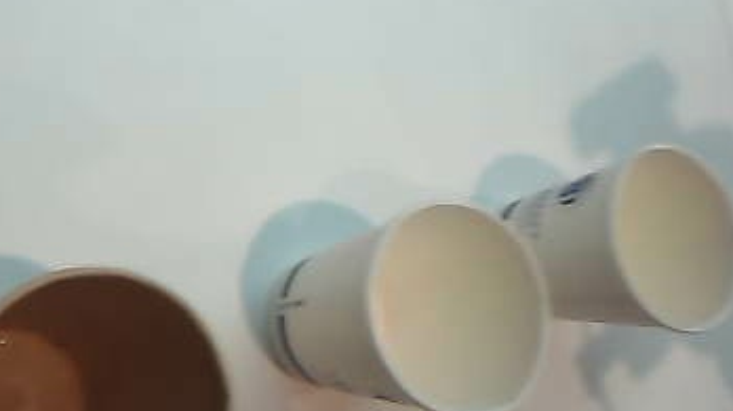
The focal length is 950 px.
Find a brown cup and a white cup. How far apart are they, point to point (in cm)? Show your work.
Brown cup: at (121, 397), depth ≈ 30.7 cm
White cup: at (424, 312), depth ≈ 32.2 cm
Gap across the image ≈ 10.3 cm
Depth gap = 32.2 - 30.7 = 1.5 cm
Total distance = √(gap across the image² + depth gap²) = √(10.3² + 1.5²) = 10.4 cm
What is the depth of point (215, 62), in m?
0.380
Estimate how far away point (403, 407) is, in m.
0.395
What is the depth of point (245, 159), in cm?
37.9
